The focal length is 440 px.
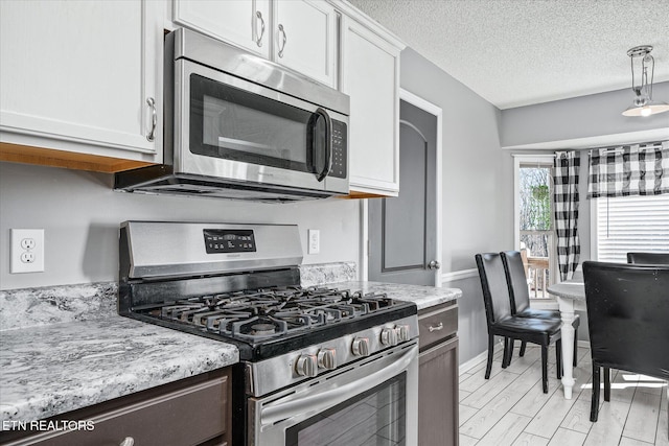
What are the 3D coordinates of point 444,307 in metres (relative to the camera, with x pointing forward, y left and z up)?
(1.96, -0.49, -0.38)

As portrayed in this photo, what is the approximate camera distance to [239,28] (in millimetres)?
1428

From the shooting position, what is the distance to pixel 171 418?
0.90 meters

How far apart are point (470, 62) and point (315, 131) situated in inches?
87.7

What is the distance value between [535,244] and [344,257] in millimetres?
3212

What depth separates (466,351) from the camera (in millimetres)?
3715

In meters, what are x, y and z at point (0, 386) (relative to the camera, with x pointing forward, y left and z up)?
(0.75, 0.57, -0.28)

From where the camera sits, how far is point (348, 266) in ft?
7.70

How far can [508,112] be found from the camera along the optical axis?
458 centimetres

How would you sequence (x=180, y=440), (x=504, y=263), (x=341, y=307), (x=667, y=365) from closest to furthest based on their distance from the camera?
1. (x=180, y=440)
2. (x=341, y=307)
3. (x=667, y=365)
4. (x=504, y=263)

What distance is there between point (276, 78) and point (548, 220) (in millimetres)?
4110

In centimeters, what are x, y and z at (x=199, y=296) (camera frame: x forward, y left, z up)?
(158, 49, -26)

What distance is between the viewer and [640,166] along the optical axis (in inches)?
163

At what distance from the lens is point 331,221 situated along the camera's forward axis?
2.28 m

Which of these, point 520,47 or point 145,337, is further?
point 520,47

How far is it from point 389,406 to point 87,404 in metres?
1.05

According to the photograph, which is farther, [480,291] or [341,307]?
[480,291]

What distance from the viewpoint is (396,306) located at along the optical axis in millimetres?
1571

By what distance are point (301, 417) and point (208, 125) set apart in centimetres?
85

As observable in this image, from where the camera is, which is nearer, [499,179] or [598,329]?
[598,329]

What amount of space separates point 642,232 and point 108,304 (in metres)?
4.67

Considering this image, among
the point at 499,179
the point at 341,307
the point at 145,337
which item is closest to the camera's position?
the point at 145,337

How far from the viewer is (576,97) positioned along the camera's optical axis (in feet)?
13.6
